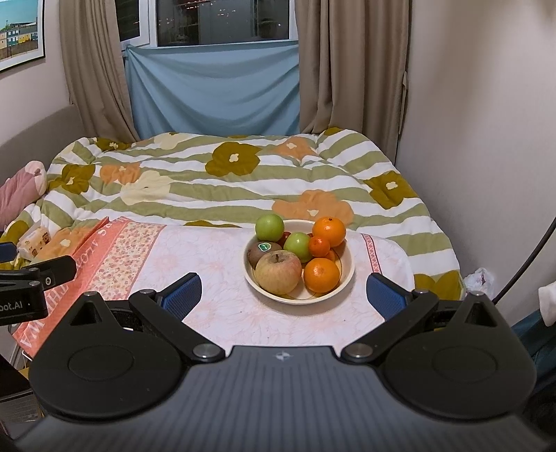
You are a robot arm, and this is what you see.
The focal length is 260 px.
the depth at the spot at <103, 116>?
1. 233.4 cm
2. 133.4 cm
2. 133.4 cm
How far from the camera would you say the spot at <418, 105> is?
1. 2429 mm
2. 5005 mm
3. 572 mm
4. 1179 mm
4. 1179 mm
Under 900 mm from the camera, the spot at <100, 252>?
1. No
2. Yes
2. Yes
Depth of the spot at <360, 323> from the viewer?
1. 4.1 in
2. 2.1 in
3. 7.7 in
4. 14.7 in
4. 14.7 in
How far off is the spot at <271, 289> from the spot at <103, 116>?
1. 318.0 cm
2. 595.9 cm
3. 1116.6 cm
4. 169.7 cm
4. 169.7 cm
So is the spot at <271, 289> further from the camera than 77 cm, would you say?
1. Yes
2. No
2. No
